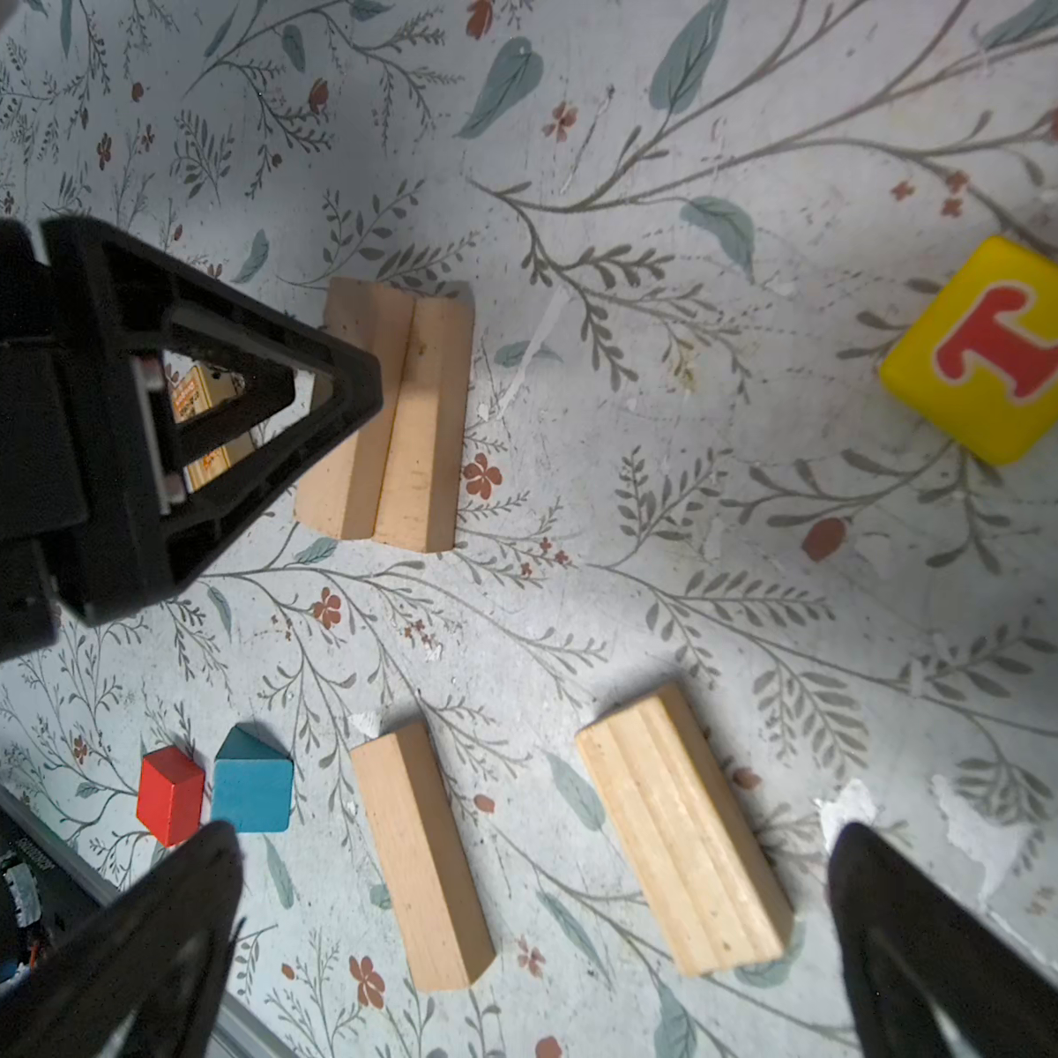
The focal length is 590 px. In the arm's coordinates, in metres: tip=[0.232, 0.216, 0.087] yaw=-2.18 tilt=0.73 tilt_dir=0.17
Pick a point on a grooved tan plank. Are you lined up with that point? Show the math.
Grooved tan plank: at (682, 830)
Spot straight below the gripper: (665, 737)
Gap right in the picture: about 0.004 m
Gap up in the picture: about -0.020 m
Picture right, in the arm's axes = (cos(yaw), sin(yaw)) = (cos(-2.18), sin(-2.18)) = (-0.572, -0.820)
Picture up, in the arm's axes = (-sin(yaw), cos(yaw)) = (0.820, -0.572)
Move = gap right * picture right + gap up * picture up = 0.004 * (-0.572, -0.820) + (-0.020) * (0.820, -0.572) = (-0.019, 0.008) m
Goal = tip + move = (0.232, 0.216) + (-0.019, 0.008) = (0.213, 0.224) m
Length of the move = sqrt((-0.019)^2 + 0.008^2) = 0.021 m
Lined up (within 0.02 m)? 0.021 >= 0.02, so no
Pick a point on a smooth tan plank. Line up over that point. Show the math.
Smooth tan plank: at (422, 852)
Spot straight below the gripper: (665, 737)
Gap right in the picture: about -0.082 m
Gap up in the picture: about -0.048 m
Picture right, in the arm's axes = (cos(yaw), sin(yaw)) = (cos(-2.18), sin(-2.18)) = (-0.572, -0.820)
Picture up, in the arm's axes = (-sin(yaw), cos(yaw)) = (0.820, -0.572)
Move = gap right * picture right + gap up * picture up = -0.082 * (-0.572, -0.820) + (-0.048) * (0.820, -0.572) = (0.008, 0.095) m
Goal = tip + move = (0.232, 0.216) + (0.008, 0.095) = (0.240, 0.311) m
Length of the move = sqrt(0.008^2 + 0.095^2) = 0.095 m
Lined up already (within 0.02 m)? 0.095 >= 0.02, so no
